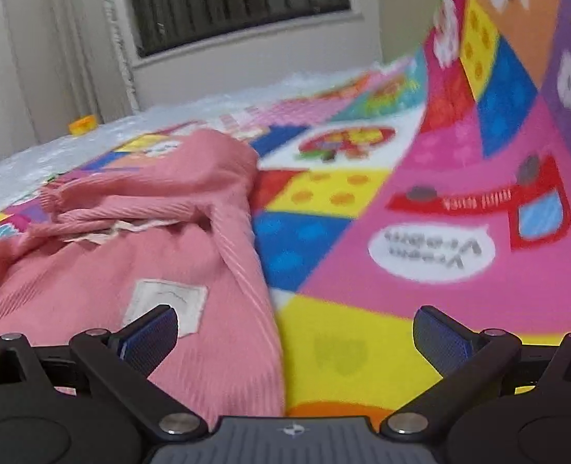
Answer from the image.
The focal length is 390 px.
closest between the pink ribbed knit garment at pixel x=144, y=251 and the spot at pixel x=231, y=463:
the spot at pixel x=231, y=463
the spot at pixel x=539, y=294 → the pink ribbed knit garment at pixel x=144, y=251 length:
28 cm
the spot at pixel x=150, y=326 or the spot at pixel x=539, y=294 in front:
the spot at pixel x=150, y=326
